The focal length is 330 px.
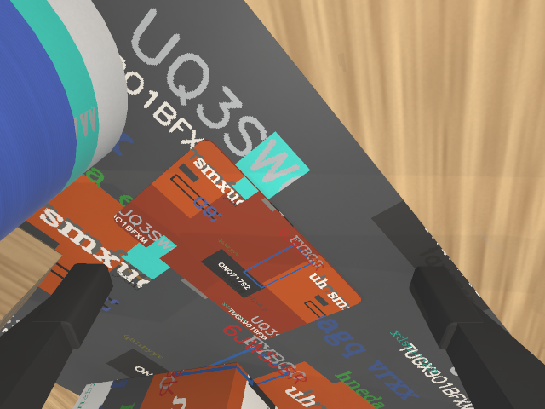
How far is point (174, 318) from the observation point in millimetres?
154

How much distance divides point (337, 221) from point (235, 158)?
0.039m

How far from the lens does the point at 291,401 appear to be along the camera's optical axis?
184 mm

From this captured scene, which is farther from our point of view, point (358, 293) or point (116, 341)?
point (116, 341)

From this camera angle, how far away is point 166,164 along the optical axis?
10.6cm

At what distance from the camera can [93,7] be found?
8.2 centimetres

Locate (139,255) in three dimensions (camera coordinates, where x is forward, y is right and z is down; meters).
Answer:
(0.133, -0.054, 0.020)

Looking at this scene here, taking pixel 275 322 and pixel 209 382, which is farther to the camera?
pixel 209 382

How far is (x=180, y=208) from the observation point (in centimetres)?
11.5

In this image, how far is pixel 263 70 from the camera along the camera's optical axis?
0.086 metres

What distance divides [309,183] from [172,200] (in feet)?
0.156

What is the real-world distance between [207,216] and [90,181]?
0.139ft

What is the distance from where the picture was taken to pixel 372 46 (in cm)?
7.9

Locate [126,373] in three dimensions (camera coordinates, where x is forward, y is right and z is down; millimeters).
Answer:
(192, -85, 99)

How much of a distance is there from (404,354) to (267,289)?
70 millimetres

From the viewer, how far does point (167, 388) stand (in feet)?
0.570

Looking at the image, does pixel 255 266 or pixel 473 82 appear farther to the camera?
pixel 255 266
